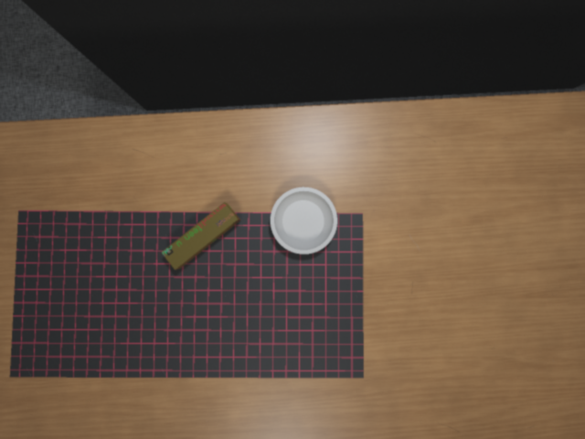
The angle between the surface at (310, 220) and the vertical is 90°.
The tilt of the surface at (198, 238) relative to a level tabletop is 0°.
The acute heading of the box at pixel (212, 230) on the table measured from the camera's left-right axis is 39°.
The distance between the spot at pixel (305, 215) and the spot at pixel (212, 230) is 0.114m.
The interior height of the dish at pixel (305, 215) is 0.016m.
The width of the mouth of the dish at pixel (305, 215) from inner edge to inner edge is 0.071m.
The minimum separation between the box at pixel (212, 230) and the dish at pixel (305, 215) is 0.038m.
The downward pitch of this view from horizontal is 87°.
